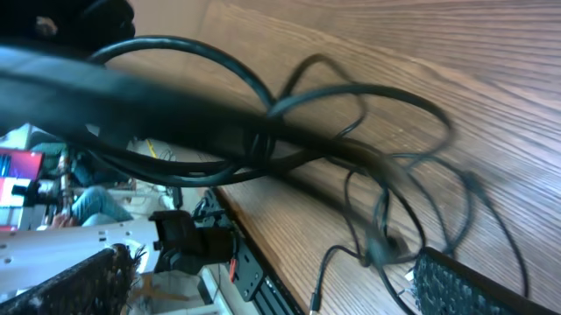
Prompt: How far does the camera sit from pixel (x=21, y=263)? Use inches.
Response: Approximately 12.0 inches

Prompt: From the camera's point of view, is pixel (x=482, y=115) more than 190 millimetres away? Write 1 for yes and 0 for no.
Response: 1

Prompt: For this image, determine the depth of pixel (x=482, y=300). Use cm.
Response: Approximately 6.4 centimetres

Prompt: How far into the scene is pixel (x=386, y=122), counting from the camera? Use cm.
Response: Approximately 35.8 centimetres

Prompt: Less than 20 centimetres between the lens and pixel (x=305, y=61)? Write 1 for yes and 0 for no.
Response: 0

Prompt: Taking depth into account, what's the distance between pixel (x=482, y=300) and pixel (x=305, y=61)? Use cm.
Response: Approximately 46.1 centimetres

